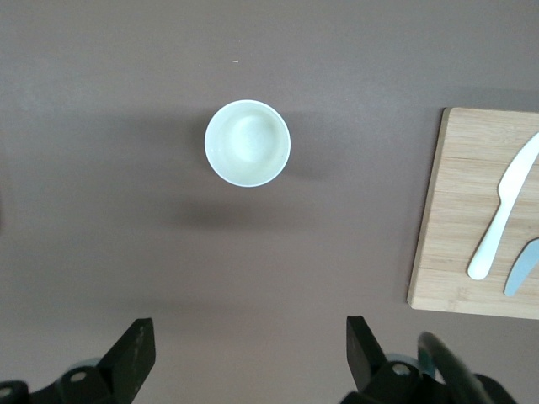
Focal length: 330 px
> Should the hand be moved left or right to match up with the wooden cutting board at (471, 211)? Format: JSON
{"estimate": "right"}
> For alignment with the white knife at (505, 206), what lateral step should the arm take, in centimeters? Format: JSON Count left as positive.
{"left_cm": -27.1}
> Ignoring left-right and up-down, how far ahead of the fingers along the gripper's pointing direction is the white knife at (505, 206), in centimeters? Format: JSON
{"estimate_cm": 19.5}
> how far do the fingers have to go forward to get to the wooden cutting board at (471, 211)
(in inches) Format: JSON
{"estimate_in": 7.9}
